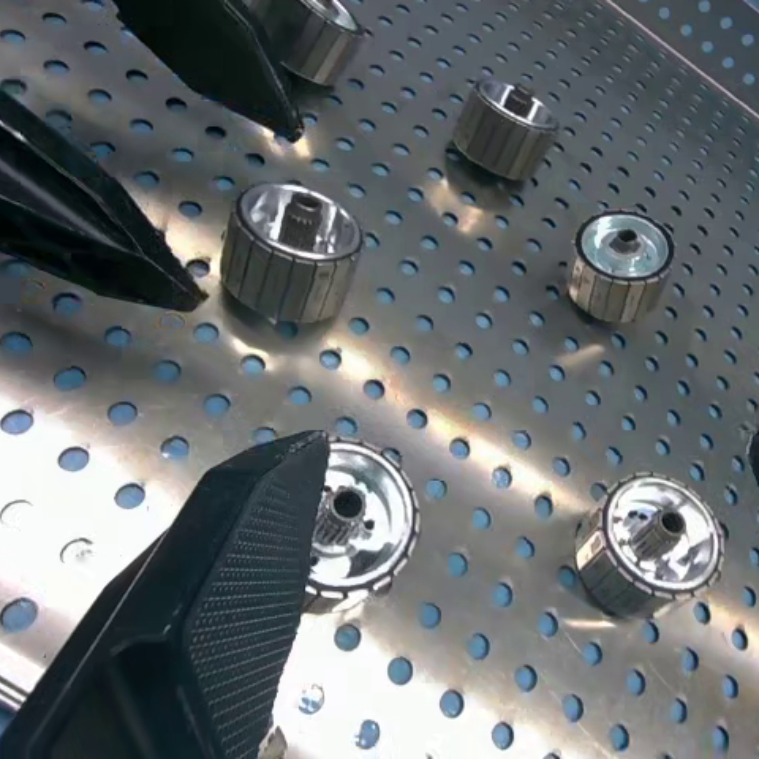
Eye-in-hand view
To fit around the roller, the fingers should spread 38 mm.
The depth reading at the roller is 173 mm.
